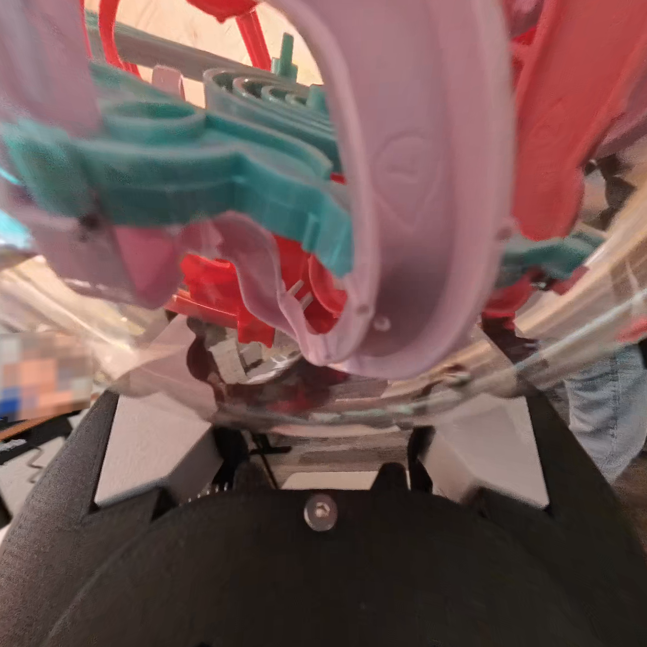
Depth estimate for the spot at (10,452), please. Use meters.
The camera is 1.199 m from the spot at (10,452).

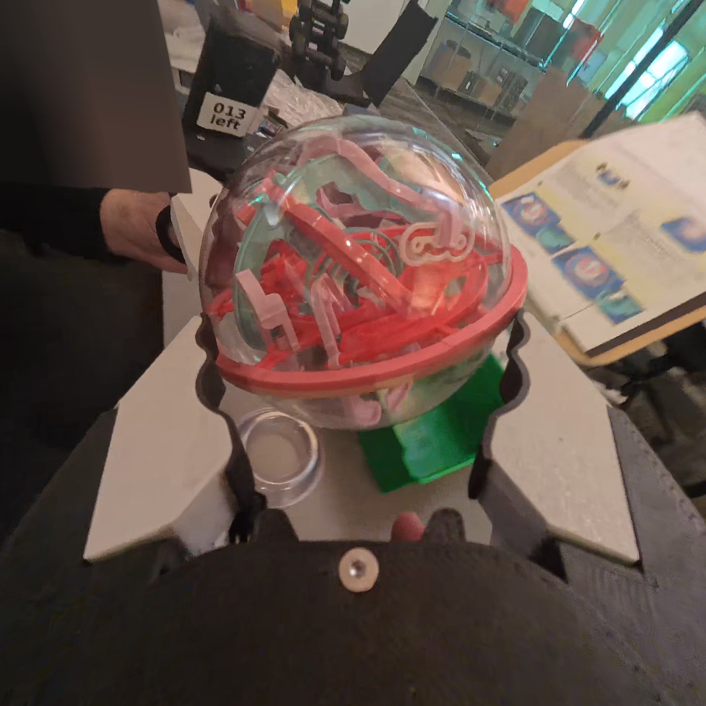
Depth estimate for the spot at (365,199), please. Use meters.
The camera is 0.122 m from the spot at (365,199).

